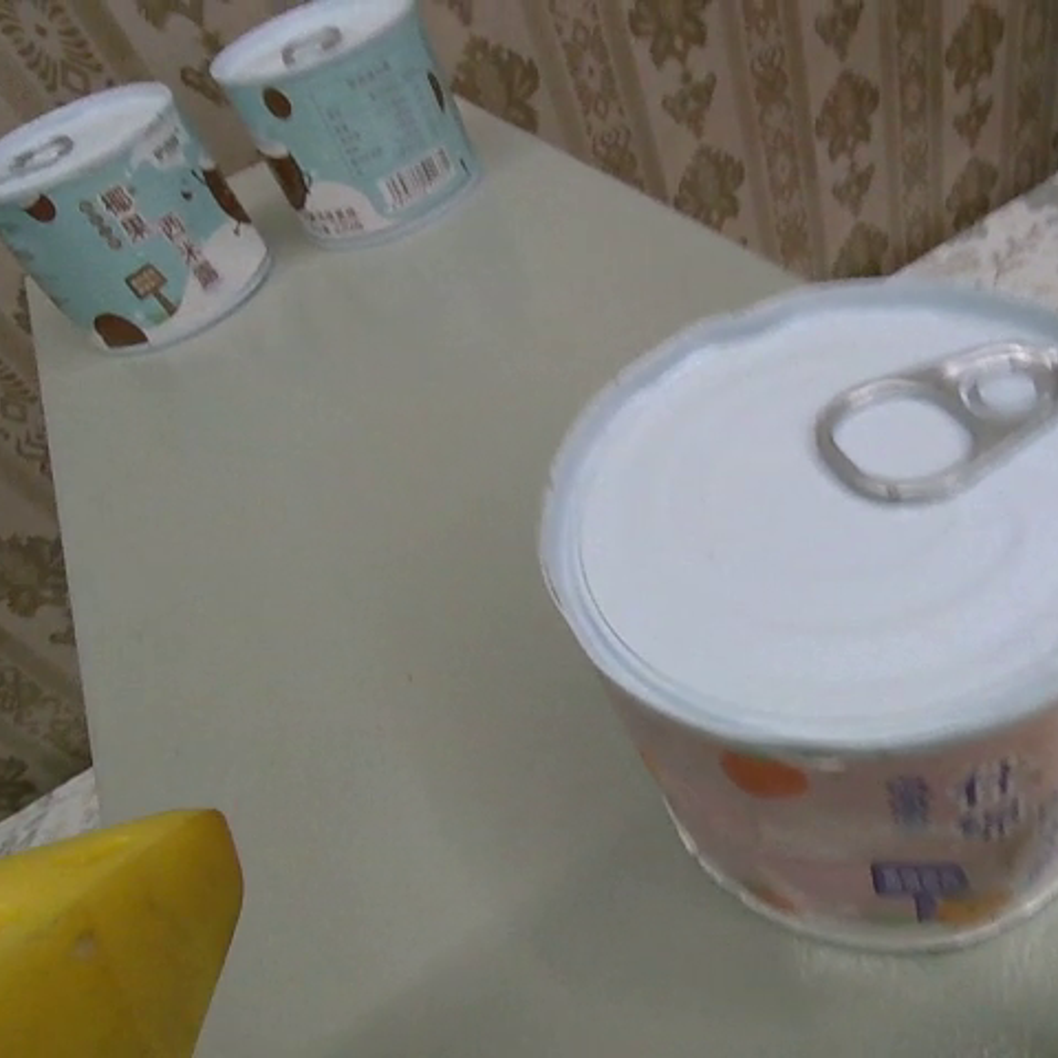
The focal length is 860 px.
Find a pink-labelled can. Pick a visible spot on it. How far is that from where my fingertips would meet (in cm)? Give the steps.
Where the fingertips would meet: at (663, 844), depth ≈ 9.4 cm
Pink-labelled can: at (871, 530), depth ≈ 9.7 cm
Forward = object depth - fingertip depth = 9.7 - 9.4 = 0.3 cm
Right of the fingertips ≈ 2.4 cm
Down from the fingertips ≈ -3.4 cm
Straight-line distance = √(forward² + right² + down²) = √(0.3² + 2.4² + (-3.4)²) = 4.2 cm
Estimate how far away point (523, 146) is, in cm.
34.2
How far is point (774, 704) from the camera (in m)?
0.086
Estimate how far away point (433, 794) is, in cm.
15.8
